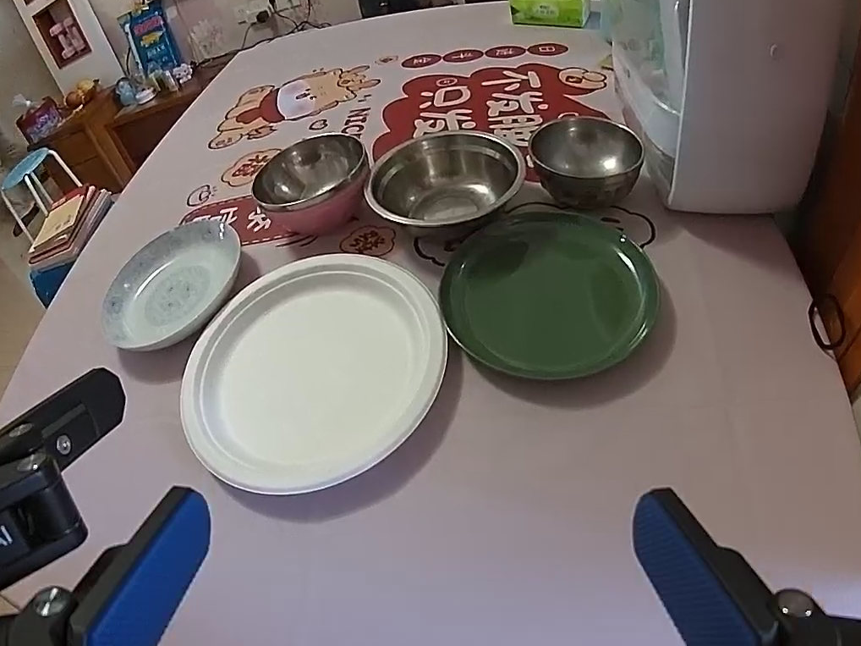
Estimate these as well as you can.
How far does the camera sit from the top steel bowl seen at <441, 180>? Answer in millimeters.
510
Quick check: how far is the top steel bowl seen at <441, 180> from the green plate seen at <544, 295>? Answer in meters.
0.184
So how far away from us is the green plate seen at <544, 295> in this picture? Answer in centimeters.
40.4
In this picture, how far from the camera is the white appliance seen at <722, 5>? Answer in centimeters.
25.8
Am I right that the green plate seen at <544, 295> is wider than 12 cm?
yes
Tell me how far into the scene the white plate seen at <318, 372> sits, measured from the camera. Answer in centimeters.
41.1
